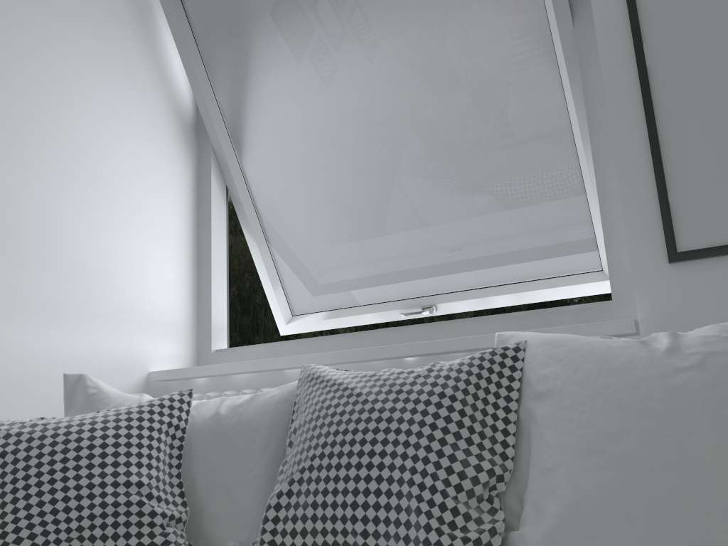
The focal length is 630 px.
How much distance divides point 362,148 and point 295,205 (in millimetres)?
348

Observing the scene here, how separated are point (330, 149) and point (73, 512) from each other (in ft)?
4.60

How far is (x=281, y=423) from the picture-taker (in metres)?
1.33

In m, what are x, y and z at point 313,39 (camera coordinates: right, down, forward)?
(-0.16, -0.76, 2.04)

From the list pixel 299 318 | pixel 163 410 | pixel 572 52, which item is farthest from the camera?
pixel 299 318

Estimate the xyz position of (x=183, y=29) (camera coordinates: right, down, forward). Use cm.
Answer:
(-63, -85, 220)

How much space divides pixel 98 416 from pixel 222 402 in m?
0.26

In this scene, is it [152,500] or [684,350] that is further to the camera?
[152,500]

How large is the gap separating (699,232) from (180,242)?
159 cm

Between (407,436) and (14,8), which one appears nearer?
(407,436)

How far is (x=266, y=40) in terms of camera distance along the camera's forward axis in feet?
6.93

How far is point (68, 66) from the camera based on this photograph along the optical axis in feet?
6.21

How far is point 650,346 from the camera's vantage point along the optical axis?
38.8 inches

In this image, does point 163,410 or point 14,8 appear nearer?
point 163,410

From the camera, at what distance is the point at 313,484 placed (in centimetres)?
109

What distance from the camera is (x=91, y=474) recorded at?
115 cm

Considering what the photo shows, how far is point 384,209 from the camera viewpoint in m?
2.15

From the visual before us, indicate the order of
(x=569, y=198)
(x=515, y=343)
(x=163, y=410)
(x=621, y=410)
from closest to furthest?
(x=621, y=410) < (x=515, y=343) < (x=163, y=410) < (x=569, y=198)

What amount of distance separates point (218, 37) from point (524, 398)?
1.69 meters

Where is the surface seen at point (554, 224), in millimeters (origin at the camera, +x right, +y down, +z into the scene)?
(584, -150, 1937)

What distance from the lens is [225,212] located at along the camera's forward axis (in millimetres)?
2321

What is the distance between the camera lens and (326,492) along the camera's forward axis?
1.06 meters

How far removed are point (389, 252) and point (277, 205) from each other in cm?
46
